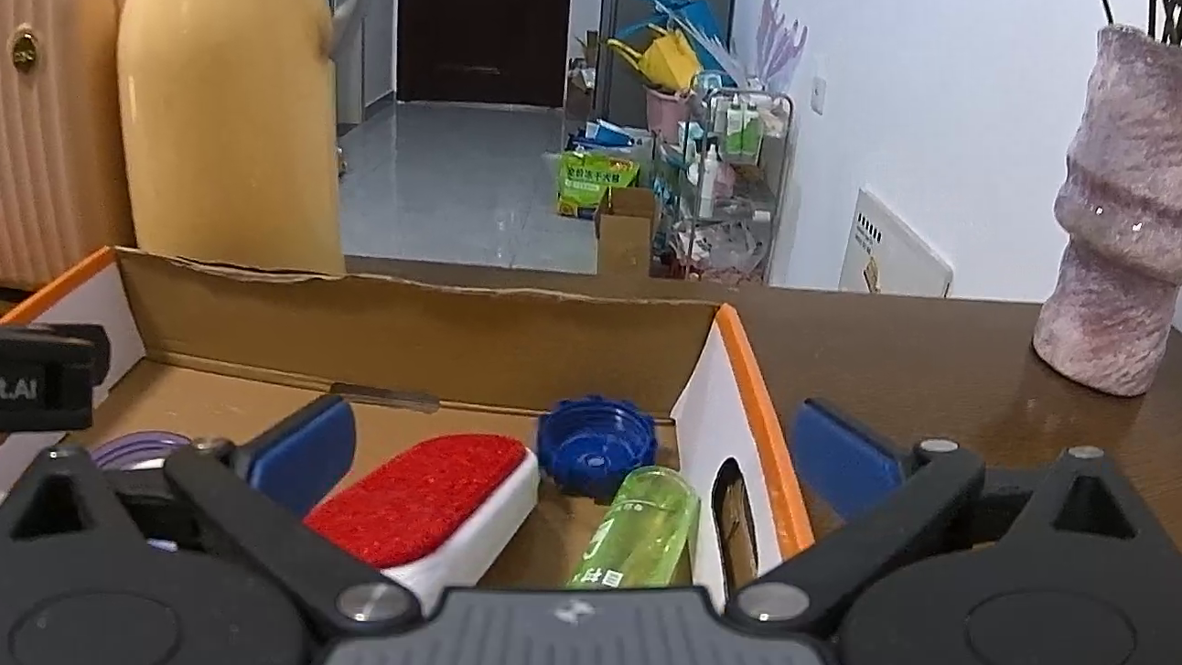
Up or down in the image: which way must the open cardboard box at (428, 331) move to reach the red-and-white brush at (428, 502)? down
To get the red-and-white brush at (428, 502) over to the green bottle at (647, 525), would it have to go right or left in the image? right
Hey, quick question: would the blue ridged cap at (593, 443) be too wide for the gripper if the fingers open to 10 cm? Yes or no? no
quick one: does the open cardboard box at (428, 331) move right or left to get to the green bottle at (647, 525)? right
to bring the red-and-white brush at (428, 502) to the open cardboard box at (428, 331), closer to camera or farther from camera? farther
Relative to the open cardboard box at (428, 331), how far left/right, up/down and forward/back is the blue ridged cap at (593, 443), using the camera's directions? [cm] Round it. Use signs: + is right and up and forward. [8, -4, -3]
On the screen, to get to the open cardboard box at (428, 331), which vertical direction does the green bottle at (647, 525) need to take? up
